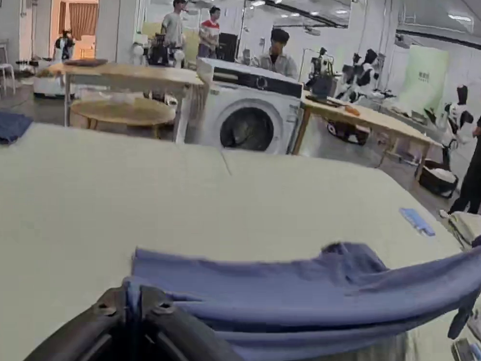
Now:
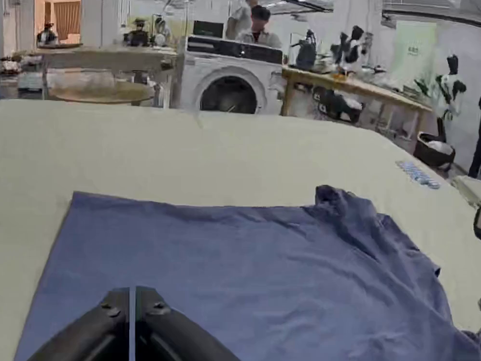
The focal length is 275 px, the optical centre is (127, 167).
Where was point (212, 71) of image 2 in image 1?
[234, 101]
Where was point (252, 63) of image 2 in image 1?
[272, 95]
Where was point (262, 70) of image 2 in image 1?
[282, 102]
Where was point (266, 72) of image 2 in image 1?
[285, 104]
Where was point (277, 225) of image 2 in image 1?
[294, 276]
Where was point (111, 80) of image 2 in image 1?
[131, 98]
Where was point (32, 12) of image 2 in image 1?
[48, 13]
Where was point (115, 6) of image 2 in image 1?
[132, 11]
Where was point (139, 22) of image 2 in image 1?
[159, 37]
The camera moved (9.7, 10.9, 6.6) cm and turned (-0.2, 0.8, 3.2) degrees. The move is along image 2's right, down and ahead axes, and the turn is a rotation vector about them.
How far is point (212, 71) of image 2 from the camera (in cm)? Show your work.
In image 1: (234, 101)
Lens distortion: too large to triangulate
Depth by eye ≈ 143.6 cm
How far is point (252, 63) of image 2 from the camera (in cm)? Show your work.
In image 1: (272, 95)
Lens distortion: too large to triangulate
Depth by eye ≈ 138.9 cm
